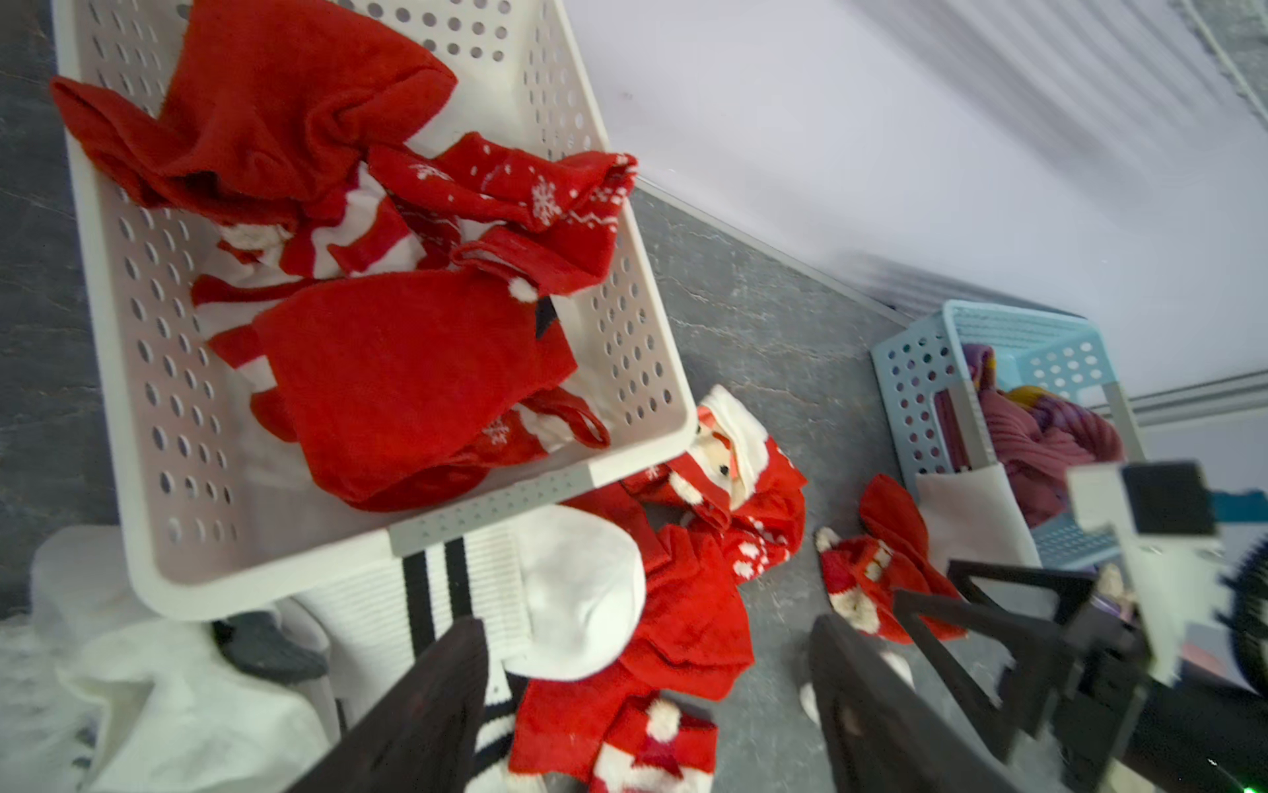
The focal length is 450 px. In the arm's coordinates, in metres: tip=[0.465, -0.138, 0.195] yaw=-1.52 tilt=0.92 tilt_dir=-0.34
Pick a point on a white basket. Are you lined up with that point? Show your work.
White basket: at (231, 540)
Spot straight below the gripper: (505, 603)
Error right in the image ≈ -0.111 m
Error up in the image ≈ 0.025 m
Image right, in the arm's axes = (cos(yaw), sin(yaw)) = (cos(-1.52), sin(-1.52)) = (0.051, -0.999)
Image up, in the arm's axes = (-sin(yaw), cos(yaw)) = (0.999, 0.051)
Move = error right × image right + error up × image up = -0.111 × (0.051, -0.999) + 0.025 × (0.999, 0.051) = (0.019, 0.112) m
Goal = tip + move = (0.465, -0.138) + (0.019, 0.112) = (0.484, -0.026) m
Length of the move = √(0.019² + 0.112²) = 0.114 m
Lined up (within 0.02 m)? 0.114 ≥ 0.02, so no
